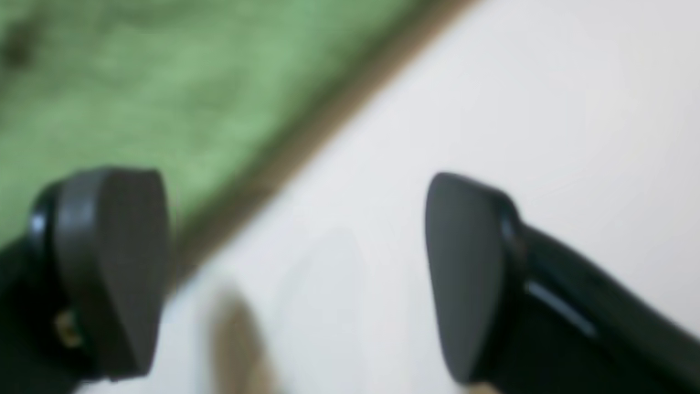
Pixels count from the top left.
- Compute the norm of the vector from the surface at (x=610, y=50) to the surface at (x=486, y=84).
- About 1.4 inches.
- Estimate the distance that separates the surface at (x=327, y=178) and the surface at (x=528, y=109).
- About 2.3 inches.
- Q: distance between the surface at (x=668, y=38) and the surface at (x=276, y=218)?
- About 4.7 inches.
- Depth reading at the surface at (x=486, y=84)?
- About 5.8 inches.
- From the camera, how far is the surface at (x=71, y=323)?
- About 2.9 inches.
- Estimate the distance from the camera to the surface at (x=528, y=109).
- About 5.8 inches.
- Guess how far the surface at (x=668, y=38) is from the lens.
- About 5.9 inches.
